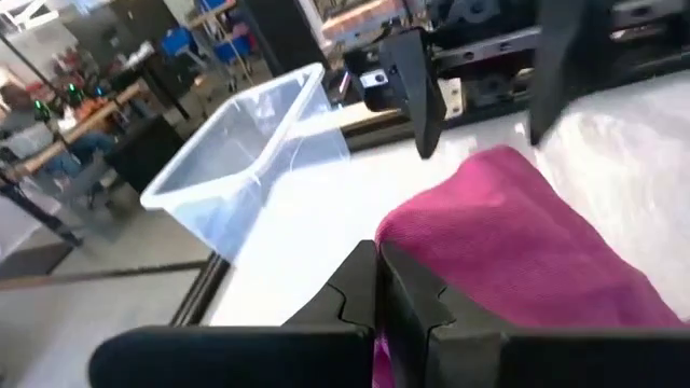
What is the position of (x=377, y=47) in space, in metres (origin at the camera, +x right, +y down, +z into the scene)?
(0.018, -0.087, 0.203)

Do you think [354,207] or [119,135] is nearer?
[354,207]

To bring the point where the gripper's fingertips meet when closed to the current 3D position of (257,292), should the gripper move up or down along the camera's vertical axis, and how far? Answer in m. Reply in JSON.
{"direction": "down", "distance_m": 0.099}

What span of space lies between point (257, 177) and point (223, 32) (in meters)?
4.742

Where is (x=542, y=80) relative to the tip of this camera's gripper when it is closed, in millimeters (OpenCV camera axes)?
(77, -71, 45)

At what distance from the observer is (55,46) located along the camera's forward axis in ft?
11.549

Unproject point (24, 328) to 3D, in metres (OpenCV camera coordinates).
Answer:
(-2.384, 0.968, 2.556)

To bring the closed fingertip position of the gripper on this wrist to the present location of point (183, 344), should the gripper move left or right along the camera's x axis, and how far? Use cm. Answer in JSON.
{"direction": "left", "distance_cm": 2.6}

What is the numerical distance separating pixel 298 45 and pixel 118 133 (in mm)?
1898

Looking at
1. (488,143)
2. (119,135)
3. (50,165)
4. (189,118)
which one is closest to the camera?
(488,143)

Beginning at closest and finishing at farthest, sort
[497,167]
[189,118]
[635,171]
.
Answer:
[497,167] < [635,171] < [189,118]

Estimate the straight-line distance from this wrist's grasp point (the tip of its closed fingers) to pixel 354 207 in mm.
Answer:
365

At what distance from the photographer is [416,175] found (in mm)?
469

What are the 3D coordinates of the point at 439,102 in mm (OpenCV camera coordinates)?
(53, -54, 201)

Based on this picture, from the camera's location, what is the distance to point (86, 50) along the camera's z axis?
136.05 inches

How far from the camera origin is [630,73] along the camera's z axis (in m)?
0.415

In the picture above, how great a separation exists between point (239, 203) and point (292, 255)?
0.121 meters

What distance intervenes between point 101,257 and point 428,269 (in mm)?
3536

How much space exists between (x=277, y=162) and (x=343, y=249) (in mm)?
135

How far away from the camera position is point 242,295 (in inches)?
17.39

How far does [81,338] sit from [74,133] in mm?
1690

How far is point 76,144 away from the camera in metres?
3.018

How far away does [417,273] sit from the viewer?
80mm

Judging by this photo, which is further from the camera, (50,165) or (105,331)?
(50,165)

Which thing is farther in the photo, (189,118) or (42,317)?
(189,118)

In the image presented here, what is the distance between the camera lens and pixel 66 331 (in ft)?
7.472

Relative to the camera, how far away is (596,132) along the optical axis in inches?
15.27
